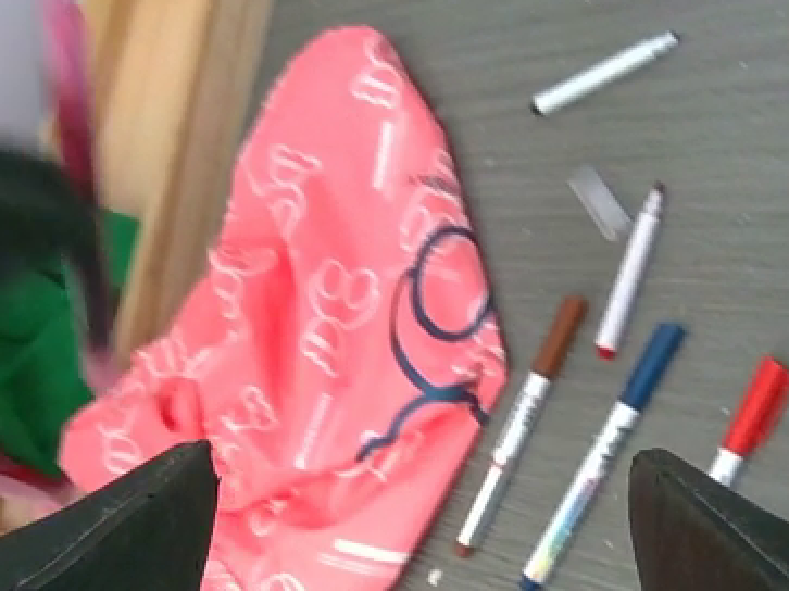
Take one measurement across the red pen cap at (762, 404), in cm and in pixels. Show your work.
Actual size: about 4.0 cm
Opposite edges: (738, 453), (782, 365)
Apparent size = sqrt((782 - 738)^2 + (453 - 365)^2) = 98 px
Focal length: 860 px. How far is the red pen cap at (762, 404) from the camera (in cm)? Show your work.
Depth = focal length * actual size / apparent size = 860 * 4.0 / 98 = 35.1 cm
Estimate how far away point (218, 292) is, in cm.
48.2
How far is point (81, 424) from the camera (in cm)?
52.8
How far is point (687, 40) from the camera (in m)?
0.417
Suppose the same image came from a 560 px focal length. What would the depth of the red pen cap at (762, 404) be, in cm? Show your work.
Depth = focal length * actual size / apparent size = 560 * 4.0 / 98 = 22.9 cm
